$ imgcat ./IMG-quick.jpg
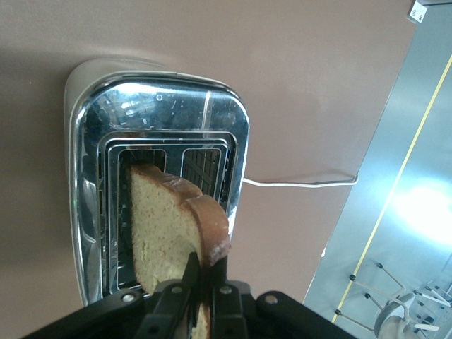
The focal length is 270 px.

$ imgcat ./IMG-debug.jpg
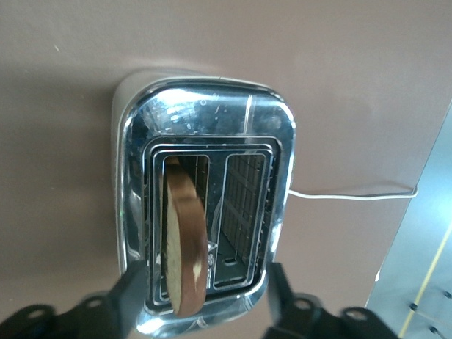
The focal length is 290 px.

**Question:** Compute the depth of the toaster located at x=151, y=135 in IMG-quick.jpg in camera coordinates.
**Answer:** 21.4 cm

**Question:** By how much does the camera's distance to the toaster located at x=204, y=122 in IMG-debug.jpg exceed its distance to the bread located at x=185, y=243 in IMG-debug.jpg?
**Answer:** 4.4 cm

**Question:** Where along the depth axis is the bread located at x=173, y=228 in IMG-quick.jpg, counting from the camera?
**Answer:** 16.5 cm

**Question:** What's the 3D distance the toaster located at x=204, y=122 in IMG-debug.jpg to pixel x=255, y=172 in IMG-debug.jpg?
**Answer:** 7.7 cm

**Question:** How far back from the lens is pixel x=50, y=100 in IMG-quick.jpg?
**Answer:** 32.4 cm

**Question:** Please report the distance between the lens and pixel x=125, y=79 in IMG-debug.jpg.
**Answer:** 35.2 cm

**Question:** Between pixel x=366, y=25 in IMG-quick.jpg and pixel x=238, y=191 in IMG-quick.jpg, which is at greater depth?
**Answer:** pixel x=366, y=25 in IMG-quick.jpg

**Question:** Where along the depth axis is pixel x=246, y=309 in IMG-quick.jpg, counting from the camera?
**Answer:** 11.1 cm

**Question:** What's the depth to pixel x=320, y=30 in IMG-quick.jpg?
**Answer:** 48.2 cm

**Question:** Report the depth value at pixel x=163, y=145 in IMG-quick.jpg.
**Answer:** 22.3 cm

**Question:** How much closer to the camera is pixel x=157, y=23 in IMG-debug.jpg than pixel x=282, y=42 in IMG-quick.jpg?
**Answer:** 10.7 cm

